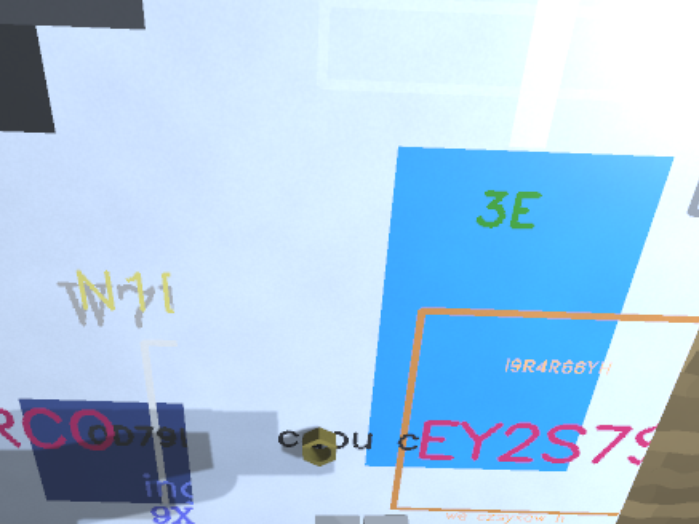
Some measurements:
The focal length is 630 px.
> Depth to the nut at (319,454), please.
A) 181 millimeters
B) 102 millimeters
A
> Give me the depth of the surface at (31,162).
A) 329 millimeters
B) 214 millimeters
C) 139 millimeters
C
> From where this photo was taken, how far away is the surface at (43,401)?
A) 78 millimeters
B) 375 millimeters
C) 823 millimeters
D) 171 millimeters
D
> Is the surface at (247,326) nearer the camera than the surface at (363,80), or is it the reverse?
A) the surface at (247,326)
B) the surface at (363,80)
B
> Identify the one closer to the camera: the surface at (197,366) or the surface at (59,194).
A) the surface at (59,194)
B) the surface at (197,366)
A
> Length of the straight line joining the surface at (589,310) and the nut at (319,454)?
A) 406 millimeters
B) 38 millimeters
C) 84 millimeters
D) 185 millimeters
C
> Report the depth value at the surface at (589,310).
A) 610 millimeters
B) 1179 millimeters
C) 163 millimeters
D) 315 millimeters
C
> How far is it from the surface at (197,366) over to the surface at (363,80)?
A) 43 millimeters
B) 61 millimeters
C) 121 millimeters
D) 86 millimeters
D
